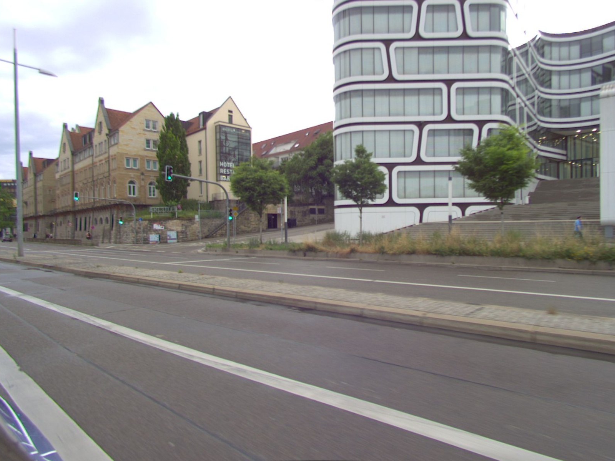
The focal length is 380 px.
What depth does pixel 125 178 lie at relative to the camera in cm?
5580

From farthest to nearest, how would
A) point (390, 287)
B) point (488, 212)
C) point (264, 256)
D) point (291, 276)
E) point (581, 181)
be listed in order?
point (581, 181), point (488, 212), point (264, 256), point (291, 276), point (390, 287)

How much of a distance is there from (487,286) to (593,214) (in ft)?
75.1

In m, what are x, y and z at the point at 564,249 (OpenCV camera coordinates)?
(10.11, 0.71, 14.75)

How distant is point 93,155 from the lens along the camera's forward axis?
6304 centimetres

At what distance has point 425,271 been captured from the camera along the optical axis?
15.3 metres

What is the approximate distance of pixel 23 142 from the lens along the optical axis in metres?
26.3

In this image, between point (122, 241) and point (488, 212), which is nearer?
point (488, 212)

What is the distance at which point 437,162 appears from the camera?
33207mm

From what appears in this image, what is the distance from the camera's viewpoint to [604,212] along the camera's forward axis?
75.2ft

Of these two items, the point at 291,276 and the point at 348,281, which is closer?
the point at 348,281

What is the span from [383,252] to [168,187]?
39.7 m

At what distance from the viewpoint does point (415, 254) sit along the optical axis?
18.9m

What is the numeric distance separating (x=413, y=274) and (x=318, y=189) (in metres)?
50.9

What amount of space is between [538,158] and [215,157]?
4805 cm

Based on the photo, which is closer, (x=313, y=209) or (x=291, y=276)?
(x=291, y=276)

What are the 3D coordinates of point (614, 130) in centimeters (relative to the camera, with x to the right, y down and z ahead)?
(1858, -589, 2253)

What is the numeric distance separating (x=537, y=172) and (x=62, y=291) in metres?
19.4

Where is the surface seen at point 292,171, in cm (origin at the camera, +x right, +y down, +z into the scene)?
(-241, -961, 6374)

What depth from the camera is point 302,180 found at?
69.1 meters

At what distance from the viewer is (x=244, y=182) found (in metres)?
27.5

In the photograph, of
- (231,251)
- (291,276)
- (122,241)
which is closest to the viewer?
(291,276)

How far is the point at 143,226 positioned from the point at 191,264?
103ft
